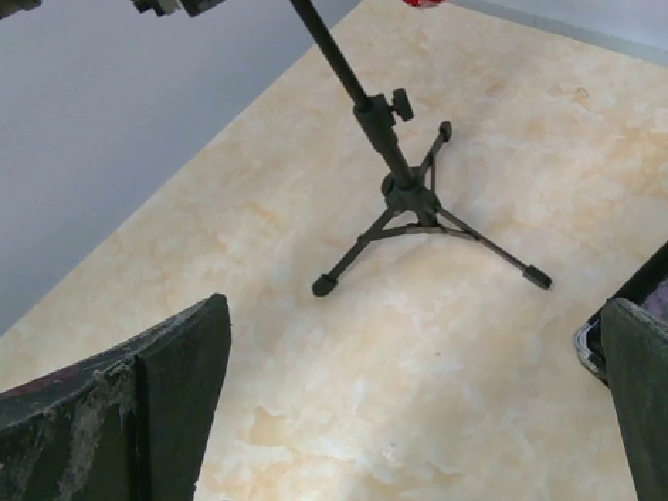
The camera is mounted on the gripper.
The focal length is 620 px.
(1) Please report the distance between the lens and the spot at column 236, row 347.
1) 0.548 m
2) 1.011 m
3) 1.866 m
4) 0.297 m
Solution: 1)
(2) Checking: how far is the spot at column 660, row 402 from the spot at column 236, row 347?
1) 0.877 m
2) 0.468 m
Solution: 2)
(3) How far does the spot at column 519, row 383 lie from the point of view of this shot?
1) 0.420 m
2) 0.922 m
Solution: 1)
